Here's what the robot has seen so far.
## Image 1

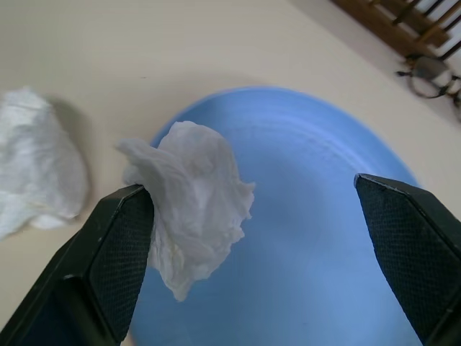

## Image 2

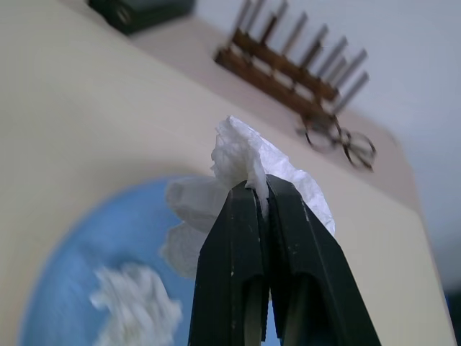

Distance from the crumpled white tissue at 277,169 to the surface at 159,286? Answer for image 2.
It's about 12.2 cm.
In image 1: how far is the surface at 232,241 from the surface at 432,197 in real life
My estimate is 6.3 cm.
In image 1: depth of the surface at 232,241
Around 10.5 cm.
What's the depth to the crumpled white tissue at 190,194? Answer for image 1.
The depth is 9.4 cm.
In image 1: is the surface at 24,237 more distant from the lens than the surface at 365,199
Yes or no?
yes
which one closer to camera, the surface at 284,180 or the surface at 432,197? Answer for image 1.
Should be the surface at 432,197.
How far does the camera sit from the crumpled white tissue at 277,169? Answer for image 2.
That's 10.4 cm.
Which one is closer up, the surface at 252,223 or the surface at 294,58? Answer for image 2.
The surface at 252,223 is closest.
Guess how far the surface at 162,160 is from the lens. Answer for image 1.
Approximately 8.9 cm.
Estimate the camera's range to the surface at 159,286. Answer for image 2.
I'd estimate 18.0 cm.
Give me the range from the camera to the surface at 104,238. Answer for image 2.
18.0 cm.
